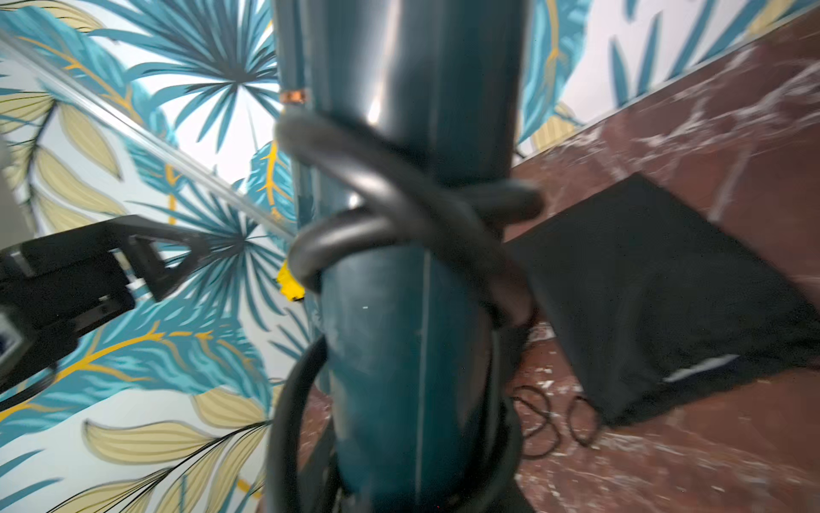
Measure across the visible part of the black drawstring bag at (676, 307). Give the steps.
Real size: about 24.8 cm
Opposite edges: (615, 184), (718, 391)
Size in pixels = sqrt((718 - 615)^2 + (391 - 184)^2) = 231 px
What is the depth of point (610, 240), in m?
0.365
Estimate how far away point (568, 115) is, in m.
0.533
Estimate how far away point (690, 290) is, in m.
0.287
